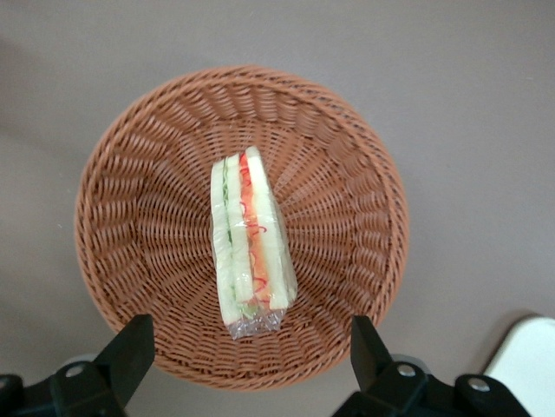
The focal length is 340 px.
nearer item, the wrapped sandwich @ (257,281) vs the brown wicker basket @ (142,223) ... The wrapped sandwich.
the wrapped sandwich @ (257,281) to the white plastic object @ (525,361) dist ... 34.8 cm.
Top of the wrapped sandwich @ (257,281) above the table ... 13.2 cm.
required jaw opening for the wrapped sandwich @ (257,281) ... 5.4 cm.
